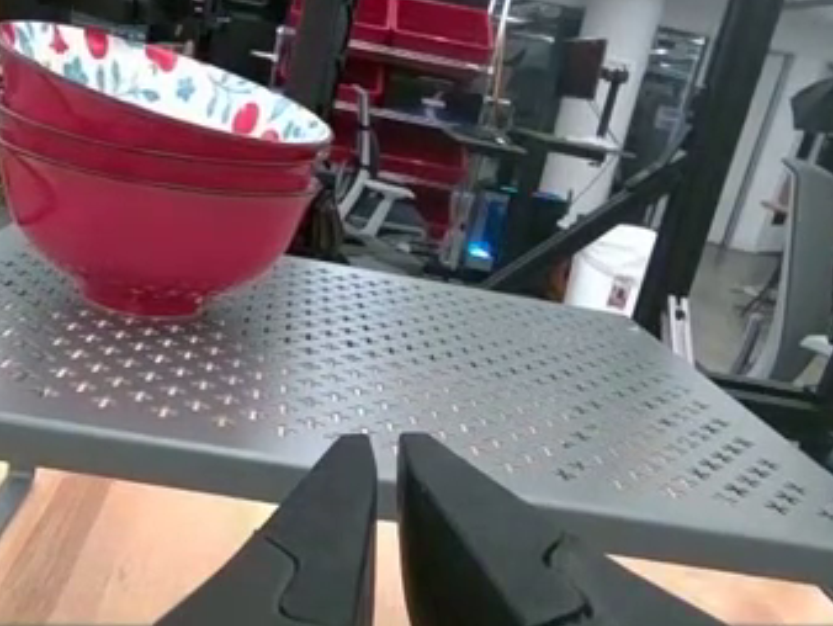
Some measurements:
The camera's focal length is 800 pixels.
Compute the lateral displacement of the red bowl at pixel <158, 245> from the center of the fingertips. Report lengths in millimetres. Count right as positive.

-60

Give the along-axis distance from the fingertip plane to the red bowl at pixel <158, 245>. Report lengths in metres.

0.148

